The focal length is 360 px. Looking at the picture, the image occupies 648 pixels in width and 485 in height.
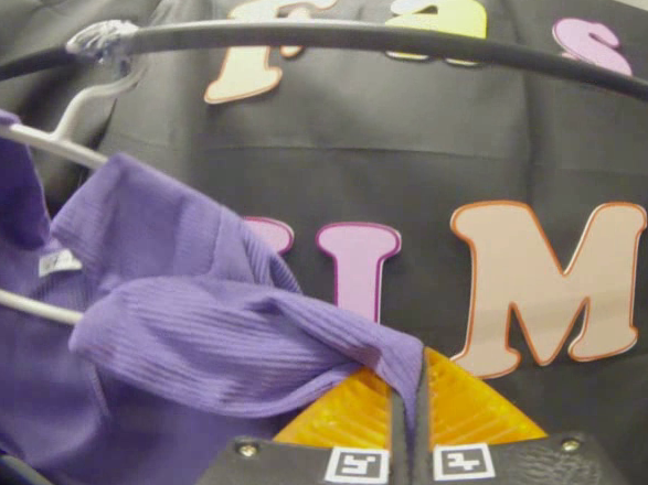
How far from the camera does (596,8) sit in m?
0.483

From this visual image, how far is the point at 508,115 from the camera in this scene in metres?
0.466

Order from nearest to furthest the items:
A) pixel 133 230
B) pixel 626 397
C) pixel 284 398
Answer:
pixel 284 398 → pixel 133 230 → pixel 626 397

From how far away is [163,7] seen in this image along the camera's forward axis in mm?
644

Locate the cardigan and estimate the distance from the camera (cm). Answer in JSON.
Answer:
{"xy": [160, 338], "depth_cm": 14.8}

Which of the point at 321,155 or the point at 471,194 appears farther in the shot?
the point at 321,155

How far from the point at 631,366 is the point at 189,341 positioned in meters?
0.613

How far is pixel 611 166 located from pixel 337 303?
0.498m

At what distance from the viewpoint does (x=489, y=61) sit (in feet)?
0.467

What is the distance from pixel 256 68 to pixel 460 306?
1.832 ft

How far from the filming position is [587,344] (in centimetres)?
39.6

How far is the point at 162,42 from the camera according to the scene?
0.147m

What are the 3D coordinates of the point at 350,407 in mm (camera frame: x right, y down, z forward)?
(5, 60, 103)

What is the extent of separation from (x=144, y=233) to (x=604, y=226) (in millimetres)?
558

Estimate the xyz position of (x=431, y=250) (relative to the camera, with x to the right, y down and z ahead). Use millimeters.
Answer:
(140, 14, 452)

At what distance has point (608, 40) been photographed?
0.462 metres

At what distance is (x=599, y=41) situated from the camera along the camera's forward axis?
18.38 inches

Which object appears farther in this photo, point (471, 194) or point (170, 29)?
point (471, 194)
